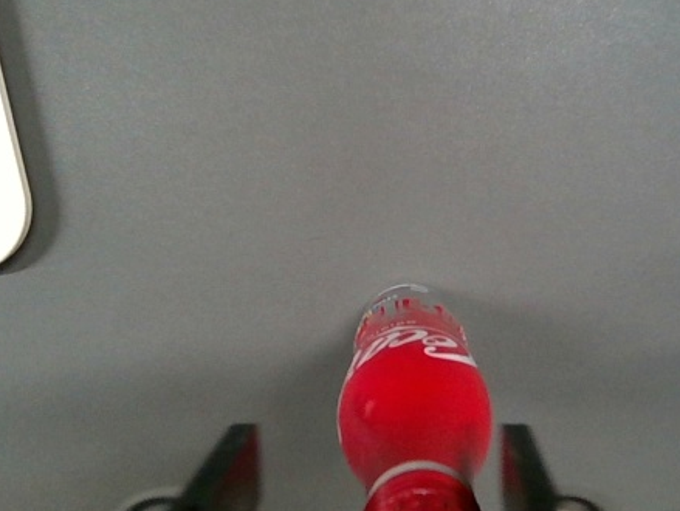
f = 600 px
Prompt: At what distance from the camera does the upright coke bottle appear? Use mm. No need to be exact.
Response: 170 mm

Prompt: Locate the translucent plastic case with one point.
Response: translucent plastic case not visible

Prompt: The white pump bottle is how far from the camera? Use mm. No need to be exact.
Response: not found

